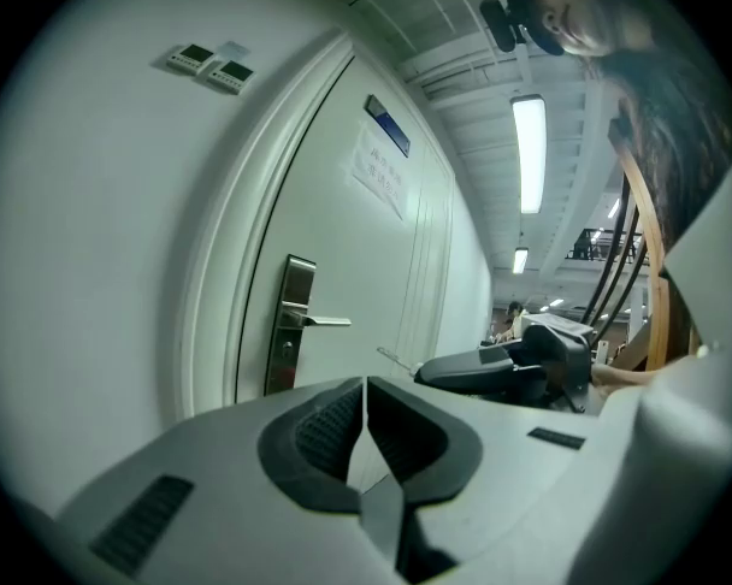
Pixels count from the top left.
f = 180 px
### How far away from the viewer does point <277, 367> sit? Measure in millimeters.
The camera is 356 mm from point <277, 367>.

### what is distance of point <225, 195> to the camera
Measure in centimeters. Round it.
Roughly 24 cm.

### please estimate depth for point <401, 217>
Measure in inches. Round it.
Estimated at 27 in.

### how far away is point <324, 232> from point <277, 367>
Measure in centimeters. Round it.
Best guess: 33 cm.

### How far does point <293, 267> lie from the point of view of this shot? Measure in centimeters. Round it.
37 cm from the camera.

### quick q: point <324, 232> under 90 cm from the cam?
Yes

